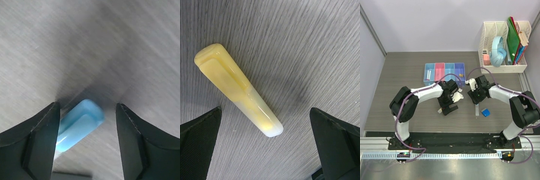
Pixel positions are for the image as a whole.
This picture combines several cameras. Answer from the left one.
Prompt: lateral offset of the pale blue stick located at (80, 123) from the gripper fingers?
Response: left: 0.4 cm

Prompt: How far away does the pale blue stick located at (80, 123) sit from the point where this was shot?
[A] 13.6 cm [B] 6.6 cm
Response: A

